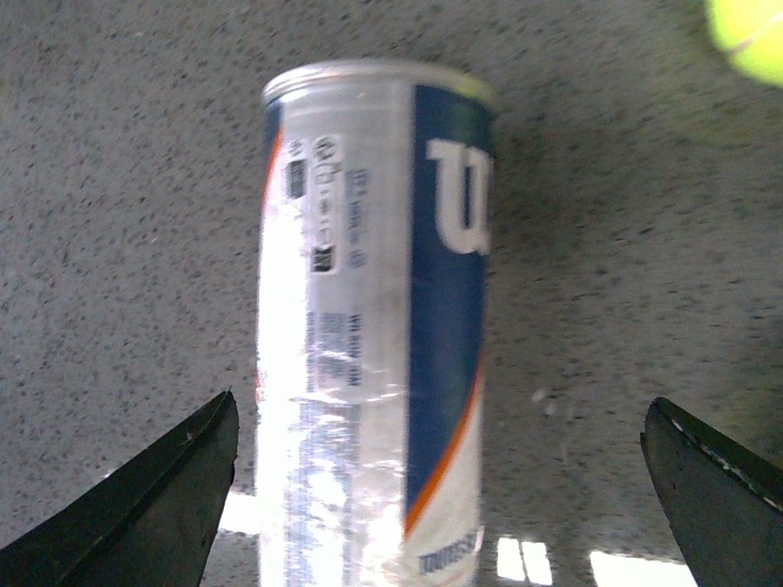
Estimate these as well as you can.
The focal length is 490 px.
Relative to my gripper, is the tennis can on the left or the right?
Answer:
left
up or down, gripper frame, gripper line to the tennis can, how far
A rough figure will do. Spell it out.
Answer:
up four centimetres
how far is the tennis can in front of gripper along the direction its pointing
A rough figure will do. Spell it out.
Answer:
six centimetres
